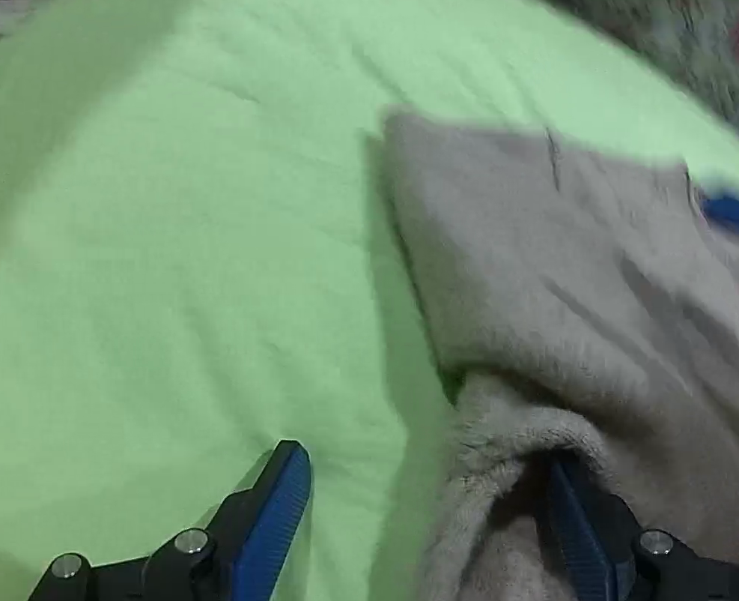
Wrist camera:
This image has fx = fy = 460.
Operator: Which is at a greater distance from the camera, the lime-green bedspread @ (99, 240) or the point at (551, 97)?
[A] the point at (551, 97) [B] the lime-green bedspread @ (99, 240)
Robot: [A]
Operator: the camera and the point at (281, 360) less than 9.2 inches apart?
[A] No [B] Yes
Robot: [B]
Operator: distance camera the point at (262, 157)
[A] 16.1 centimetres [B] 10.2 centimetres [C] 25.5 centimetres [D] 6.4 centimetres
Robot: [A]
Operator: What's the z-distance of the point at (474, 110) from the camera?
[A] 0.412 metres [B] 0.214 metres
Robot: [B]
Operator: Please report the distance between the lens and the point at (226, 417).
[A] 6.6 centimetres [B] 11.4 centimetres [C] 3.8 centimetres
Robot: [B]
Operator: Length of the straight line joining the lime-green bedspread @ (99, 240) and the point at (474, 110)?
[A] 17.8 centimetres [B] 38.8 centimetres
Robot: [A]
